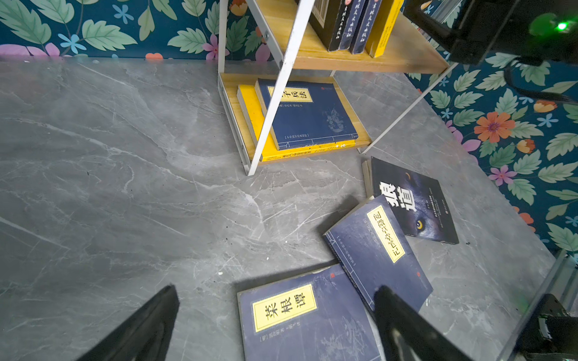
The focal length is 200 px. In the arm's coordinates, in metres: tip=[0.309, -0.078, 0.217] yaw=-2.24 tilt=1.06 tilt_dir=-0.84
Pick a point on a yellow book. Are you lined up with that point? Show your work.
Yellow book: pixel (247, 98)
Spot straight below the gripper: (233, 311)
Offset right in the picture ~ -0.018 m, after correcting for the viewing angle (in raw pixels, the point is right of the landing spot)
Offset up in the picture ~ 0.299 m
Picture right, in the arm's axes = (cos(yaw), sin(yaw)) = (cos(-2.24), sin(-2.24)) = (-0.620, -0.784)
Picture up, in the arm's axes = (-sin(yaw), cos(yaw)) = (0.784, -0.620)
Move = offset right * picture right + offset up * picture up = -0.018 * (-0.620, -0.784) + 0.299 * (0.784, -0.620) = (0.246, -0.171) m
Target = tip + move = (0.309, -0.078) + (0.246, -0.171) = (0.555, -0.249) m
Length of the move = sqrt(0.246**2 + (-0.171)**2) = 0.300 m
Lined up (within 0.02 m)? 0.300 >= 0.02, so no
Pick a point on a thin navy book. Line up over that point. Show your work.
Thin navy book: pixel (366, 239)
Spot straight below the gripper: (233, 311)
Offset right in the picture ~ 0.212 m
Offset up in the picture ~ 0.099 m
Picture right, in the arm's axes = (cos(yaw), sin(yaw)) = (cos(-2.24), sin(-2.24)) = (-0.620, -0.784)
Picture up, in the arm's axes = (-sin(yaw), cos(yaw)) = (0.784, -0.620)
Move = offset right * picture right + offset up * picture up = 0.212 * (-0.620, -0.784) + 0.099 * (0.784, -0.620) = (-0.054, -0.228) m
Target = tip + move = (0.309, -0.078) + (-0.054, -0.228) = (0.255, -0.306) m
Length of the move = sqrt((-0.054)**2 + (-0.228)**2) = 0.234 m
Lined up before the move (within 0.02 m)? 0.234 >= 0.02, so no
